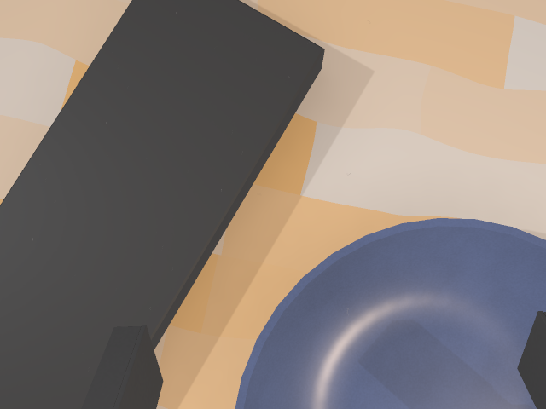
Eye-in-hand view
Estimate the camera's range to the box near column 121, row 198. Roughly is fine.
18 centimetres
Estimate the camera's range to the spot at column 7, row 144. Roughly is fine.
21 centimetres
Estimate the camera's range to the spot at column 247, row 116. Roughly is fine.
18 centimetres
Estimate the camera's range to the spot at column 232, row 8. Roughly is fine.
19 centimetres
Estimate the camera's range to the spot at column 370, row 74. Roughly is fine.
20 centimetres
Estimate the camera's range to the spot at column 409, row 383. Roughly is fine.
19 centimetres
